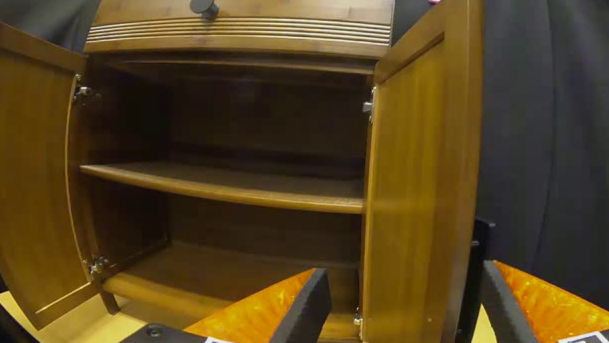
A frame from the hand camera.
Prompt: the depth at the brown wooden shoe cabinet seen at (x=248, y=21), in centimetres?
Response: about 42.8 cm

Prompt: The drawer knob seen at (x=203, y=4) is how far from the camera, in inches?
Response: about 15.4 in

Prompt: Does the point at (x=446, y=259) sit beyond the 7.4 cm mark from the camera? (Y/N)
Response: Y

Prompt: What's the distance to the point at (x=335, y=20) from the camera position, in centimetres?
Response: about 41.3 cm

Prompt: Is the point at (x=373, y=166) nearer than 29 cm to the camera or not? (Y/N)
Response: N

